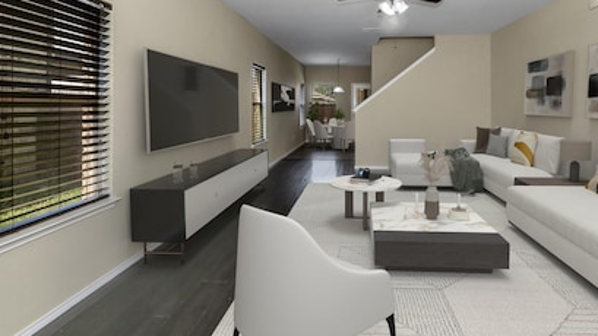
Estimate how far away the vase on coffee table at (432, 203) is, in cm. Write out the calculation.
Endpoints: (432, 185), (431, 220)
Physical size ≈ 28.6 cm
Apparent size = √((432 − 431)² + (220 − 185)²) = 35 px
Focal length ≈ 400 px
Distance = focal length × physical size / apparent size = 400 × 28.6 / 35 = 326.9 cm
